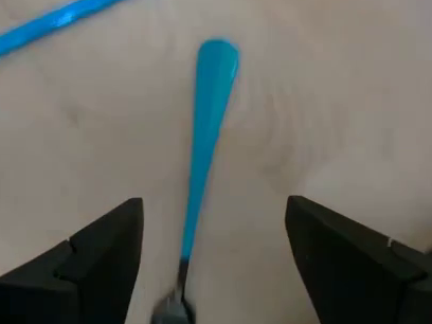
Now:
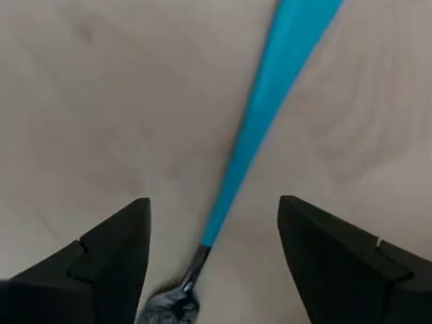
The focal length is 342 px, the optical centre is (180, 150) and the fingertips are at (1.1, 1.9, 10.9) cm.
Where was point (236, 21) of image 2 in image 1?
[170, 90]
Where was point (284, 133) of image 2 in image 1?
[228, 158]
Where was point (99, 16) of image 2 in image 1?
[79, 104]
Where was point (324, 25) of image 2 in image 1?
[230, 82]
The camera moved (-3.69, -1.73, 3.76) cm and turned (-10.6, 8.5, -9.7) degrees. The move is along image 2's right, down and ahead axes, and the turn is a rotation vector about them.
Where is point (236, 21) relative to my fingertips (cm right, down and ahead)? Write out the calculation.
Match in image 1: (170, 90)
Lens distortion: small
With the camera's turn undone = (170, 90) rotated by (10.6, -8.5, 9.7) degrees = (133, 15)
Disparity in x = 133 − 236 = -103 px
Pixels from centre = 133 − 180 = -47 px
Depth = (focal length × move right − pixels from centre × move ahead) / disparity = (342 × (-3.69) − (-47) × 3.76) / (-103) = (-1261.98 − (-176.72)) / (-103) = -1085.26 / (-103) = 10.5 cm
Right of the camera = (x − centre x) × depth / focal length = (236 − 180) × 10.5 / 342 = 1.7 cm
Down from the camera = (y − centre y) × depth / focal length = (21 − 150) × 10.5 / 342 = -4.0 cm
From the fingertips = (right, down, depth) − fingertips = (1.7, -4.0, 10.5) − (1.1, 1.9, 10.9) = (0.6, -5.9, -0.4) cm
Between the fingers? no
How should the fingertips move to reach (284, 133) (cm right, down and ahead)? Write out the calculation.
Match in image 1: (228, 158)
Lens distortion: small
With the camera's turn undone = (228, 158) rotated by (10.6, -8.5, 9.7) degrees = (181, 98)
Disparity in x = 181 − 284 = -103 px
Pixels from centre = 181 − 180 = 1 px
Depth = (focal length × move right − pixels from centre × move ahead) / disparity = (342 × (-3.69) − 1 × 3.76) / (-103) = (-1261.98 − 3.76) / (-103) = -1265.74 / (-103) = 12.3 cm
Right of the camera = (x − centre x) × depth / focal length = (284 − 180) × 12.3 / 342 = 3.7 cm
Down from the camera = (y − centre y) × depth / focal length = (133 − 150) × 12.3 / 342 = -0.6 cm
From the fingertips = (right, down, depth) − fingertips = (3.7, -0.6, 12.3) − (1.1, 1.9, 10.9) = (2.6, -2.5, 1.4) cm
Between the fingers? no
